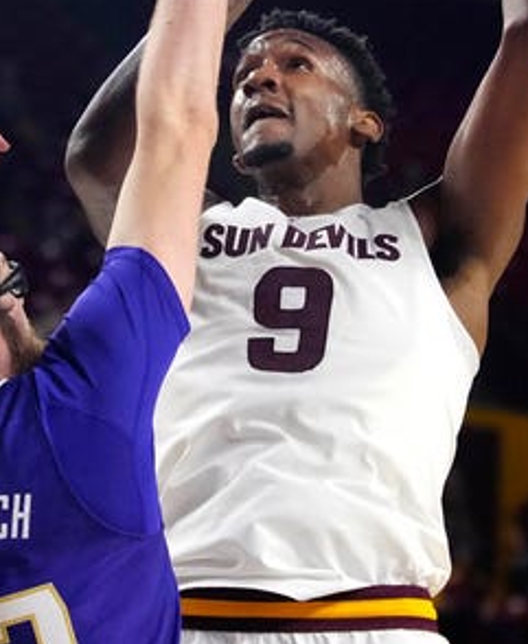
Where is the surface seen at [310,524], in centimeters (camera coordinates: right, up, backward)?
(9, -38, -431)

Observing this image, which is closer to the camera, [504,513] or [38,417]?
[38,417]

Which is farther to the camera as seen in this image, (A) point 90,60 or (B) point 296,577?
(A) point 90,60

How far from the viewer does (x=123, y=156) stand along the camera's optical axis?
15.9 feet

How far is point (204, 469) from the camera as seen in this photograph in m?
4.41

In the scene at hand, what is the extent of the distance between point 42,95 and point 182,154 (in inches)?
598

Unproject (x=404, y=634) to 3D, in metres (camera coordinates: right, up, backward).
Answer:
(0.26, -0.59, -4.35)

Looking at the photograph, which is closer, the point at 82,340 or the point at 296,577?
the point at 82,340

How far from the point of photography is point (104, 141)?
4821 mm

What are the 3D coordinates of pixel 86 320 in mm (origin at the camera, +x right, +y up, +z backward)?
(-265, 2, -3454)

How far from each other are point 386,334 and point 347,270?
0.56 feet

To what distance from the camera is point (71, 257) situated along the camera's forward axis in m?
15.6

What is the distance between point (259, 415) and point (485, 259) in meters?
0.62

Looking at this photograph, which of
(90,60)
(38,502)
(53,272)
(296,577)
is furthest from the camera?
(90,60)

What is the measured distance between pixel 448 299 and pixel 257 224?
422mm

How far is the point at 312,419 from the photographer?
4397 millimetres

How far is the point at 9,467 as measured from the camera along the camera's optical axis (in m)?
3.40

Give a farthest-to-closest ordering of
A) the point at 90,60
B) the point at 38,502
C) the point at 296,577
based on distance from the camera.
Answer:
the point at 90,60, the point at 296,577, the point at 38,502

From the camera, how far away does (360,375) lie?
175 inches

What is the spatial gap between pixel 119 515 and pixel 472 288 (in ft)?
4.88

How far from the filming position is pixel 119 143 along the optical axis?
4825 mm

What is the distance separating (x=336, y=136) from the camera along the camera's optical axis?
4889 millimetres

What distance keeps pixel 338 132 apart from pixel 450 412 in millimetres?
700
